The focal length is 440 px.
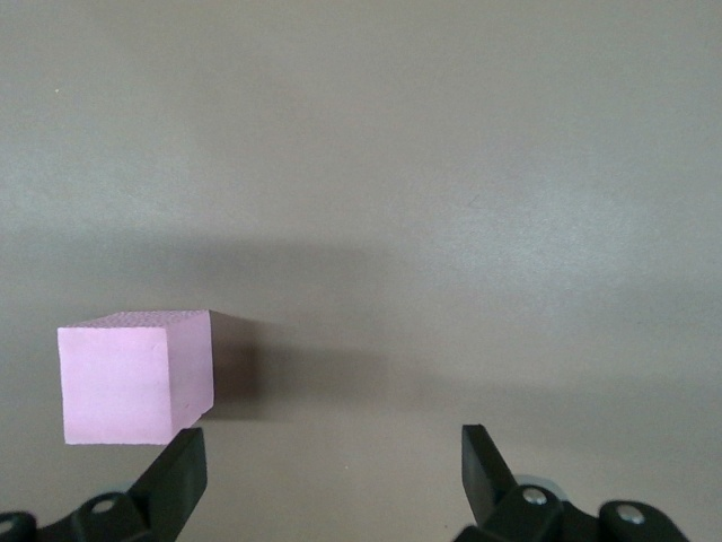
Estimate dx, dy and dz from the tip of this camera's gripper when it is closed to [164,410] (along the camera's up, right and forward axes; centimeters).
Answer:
(-1.3, -9.4, 6.4)

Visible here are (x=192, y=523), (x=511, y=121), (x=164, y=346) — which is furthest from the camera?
(x=192, y=523)

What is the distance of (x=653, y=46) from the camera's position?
10.42 inches

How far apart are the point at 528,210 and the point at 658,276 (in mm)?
92

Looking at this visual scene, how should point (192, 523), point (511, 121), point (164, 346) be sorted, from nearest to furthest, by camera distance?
1. point (164, 346)
2. point (511, 121)
3. point (192, 523)

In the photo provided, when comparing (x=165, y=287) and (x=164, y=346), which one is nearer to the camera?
(x=164, y=346)

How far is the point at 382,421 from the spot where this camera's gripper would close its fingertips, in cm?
12.9

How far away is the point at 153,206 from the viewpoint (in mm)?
284

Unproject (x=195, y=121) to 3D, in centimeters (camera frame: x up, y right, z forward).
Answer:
(9.7, -10.8, 27.9)

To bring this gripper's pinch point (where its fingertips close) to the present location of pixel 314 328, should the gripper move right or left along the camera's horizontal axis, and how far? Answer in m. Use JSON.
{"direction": "left", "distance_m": 0.021}

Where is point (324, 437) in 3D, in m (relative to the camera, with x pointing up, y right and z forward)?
(-0.108, -0.026, 0.287)

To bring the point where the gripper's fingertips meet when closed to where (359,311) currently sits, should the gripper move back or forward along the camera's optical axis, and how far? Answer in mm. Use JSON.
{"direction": "forward", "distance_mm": 118}

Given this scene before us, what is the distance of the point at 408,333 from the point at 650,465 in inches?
7.00

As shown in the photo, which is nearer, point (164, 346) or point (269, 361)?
point (164, 346)

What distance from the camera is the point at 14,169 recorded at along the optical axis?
0.287 meters

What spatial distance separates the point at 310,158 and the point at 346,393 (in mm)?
153

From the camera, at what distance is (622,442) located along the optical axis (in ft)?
0.915

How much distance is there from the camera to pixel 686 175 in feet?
0.880

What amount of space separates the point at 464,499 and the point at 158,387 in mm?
203

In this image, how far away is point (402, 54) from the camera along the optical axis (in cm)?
27.2

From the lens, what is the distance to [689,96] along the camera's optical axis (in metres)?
0.265

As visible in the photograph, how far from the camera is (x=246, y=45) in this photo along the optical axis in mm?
275

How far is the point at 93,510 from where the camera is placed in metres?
0.100

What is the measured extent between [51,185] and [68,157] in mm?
22

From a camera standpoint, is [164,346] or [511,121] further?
[511,121]

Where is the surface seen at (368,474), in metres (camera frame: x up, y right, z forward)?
(-0.133, 0.003, 0.287)

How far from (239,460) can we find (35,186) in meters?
0.227
